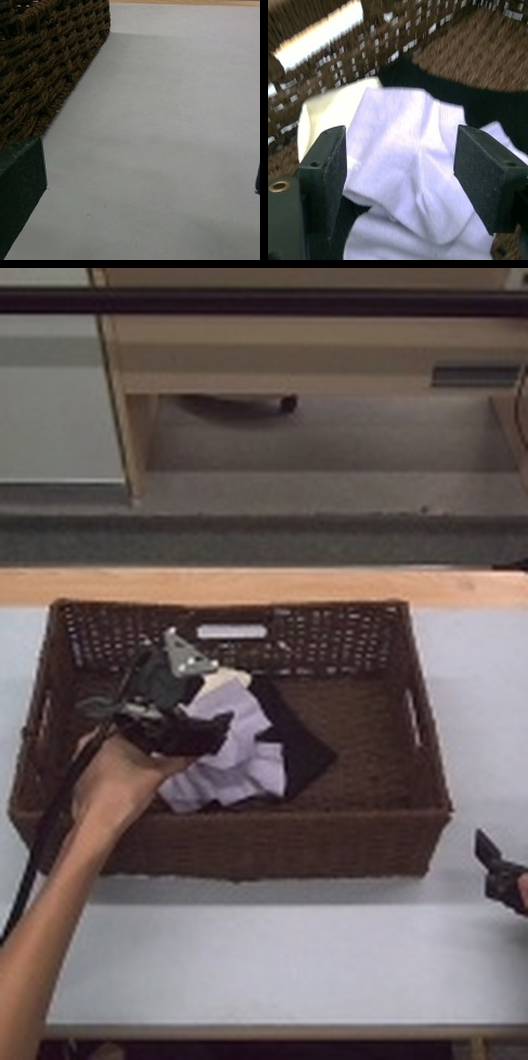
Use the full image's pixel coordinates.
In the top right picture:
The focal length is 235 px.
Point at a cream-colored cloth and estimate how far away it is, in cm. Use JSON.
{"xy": [326, 116], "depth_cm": 19.9}
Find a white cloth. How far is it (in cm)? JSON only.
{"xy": [407, 157], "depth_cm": 14.9}
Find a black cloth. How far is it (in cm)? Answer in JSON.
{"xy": [498, 110], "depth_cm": 19.0}
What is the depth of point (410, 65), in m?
0.186
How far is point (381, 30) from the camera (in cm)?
20.2
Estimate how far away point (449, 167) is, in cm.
14.8
